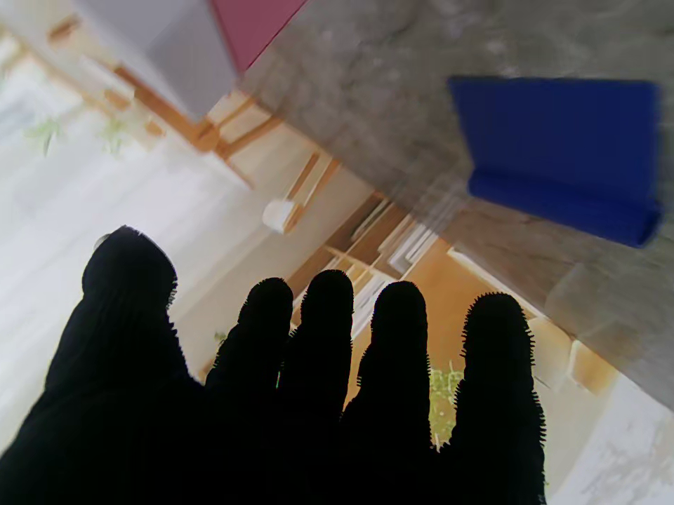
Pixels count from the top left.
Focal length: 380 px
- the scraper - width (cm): 11
